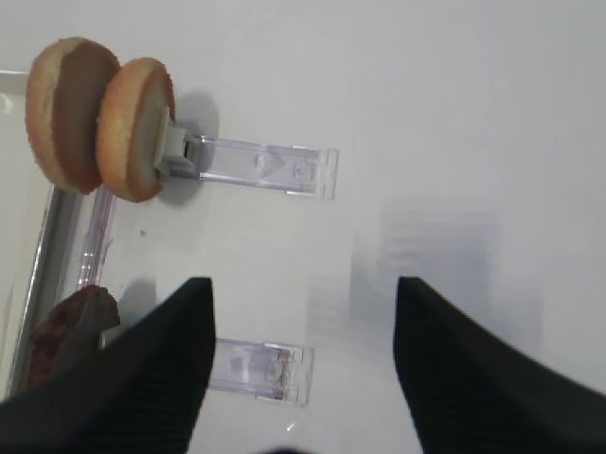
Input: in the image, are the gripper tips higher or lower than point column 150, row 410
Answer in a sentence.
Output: The gripper tips are higher in the image.
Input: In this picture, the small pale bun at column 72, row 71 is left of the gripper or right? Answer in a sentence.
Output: The small pale bun at column 72, row 71 lies to the gripper's left.
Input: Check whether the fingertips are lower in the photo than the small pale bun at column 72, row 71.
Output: Yes.
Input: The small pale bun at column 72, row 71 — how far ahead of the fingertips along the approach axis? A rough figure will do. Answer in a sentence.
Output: To be level with the small pale bun at column 72, row 71, the gripper must still advance 17 cm.
